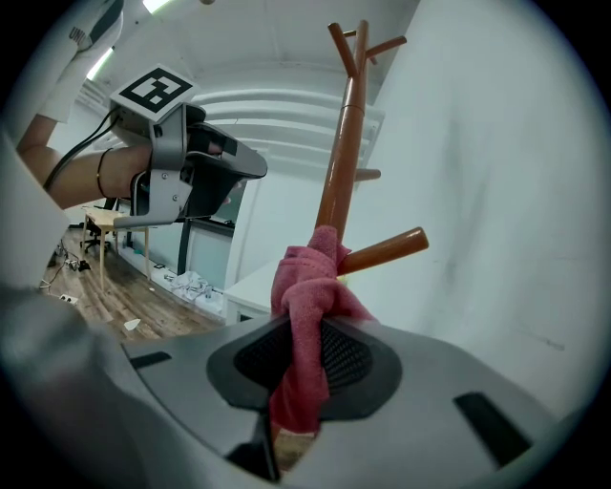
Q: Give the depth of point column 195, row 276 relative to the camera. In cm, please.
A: 146 centimetres
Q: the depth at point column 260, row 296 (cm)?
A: 58 centimetres
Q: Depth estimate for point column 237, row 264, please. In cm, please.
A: 123 centimetres
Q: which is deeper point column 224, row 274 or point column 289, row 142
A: point column 224, row 274
